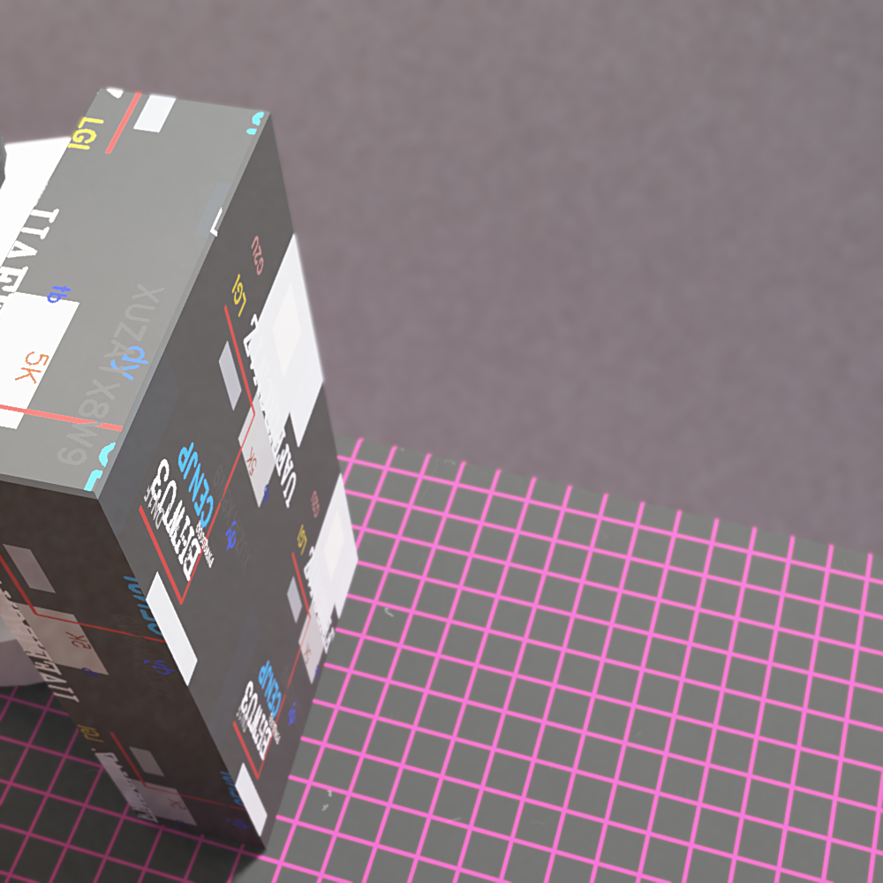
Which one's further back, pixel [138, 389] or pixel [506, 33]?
Pixel [506, 33] is the farther one.

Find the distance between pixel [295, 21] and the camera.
I'd say 718 millimetres.

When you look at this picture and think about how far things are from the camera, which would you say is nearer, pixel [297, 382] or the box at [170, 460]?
Looks like the box at [170, 460].

